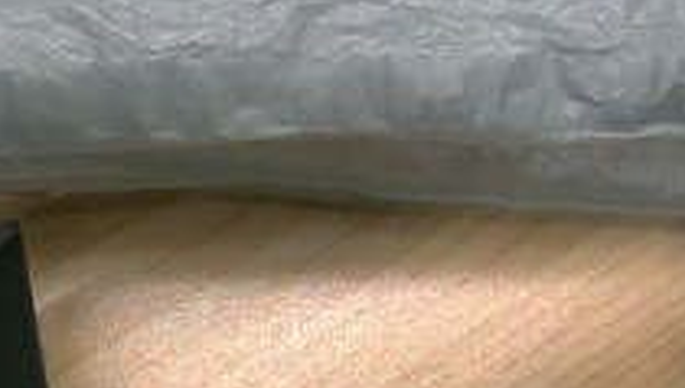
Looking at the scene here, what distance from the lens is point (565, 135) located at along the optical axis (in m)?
0.123

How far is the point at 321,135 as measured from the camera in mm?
120

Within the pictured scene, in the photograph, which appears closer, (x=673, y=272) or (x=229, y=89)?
(x=229, y=89)

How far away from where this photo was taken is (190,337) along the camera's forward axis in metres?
0.132

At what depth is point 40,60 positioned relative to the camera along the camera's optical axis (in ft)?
0.385

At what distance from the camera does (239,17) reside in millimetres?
123

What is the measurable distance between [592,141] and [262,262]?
0.065 metres

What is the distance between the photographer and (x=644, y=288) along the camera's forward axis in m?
0.138

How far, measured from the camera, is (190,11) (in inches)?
4.85

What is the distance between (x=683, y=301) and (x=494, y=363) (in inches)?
1.58

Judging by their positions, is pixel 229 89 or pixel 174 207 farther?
pixel 174 207

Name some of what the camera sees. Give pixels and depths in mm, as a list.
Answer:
- crinkled bag [340, 27]: 124 mm

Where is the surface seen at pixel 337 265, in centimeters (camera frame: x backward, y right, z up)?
(-13.9, -0.1, -1.4)

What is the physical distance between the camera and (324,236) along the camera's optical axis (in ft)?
0.466

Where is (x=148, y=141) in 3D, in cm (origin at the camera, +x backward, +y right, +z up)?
(-11.8, -3.2, 0.8)

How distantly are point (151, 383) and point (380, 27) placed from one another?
7.6cm
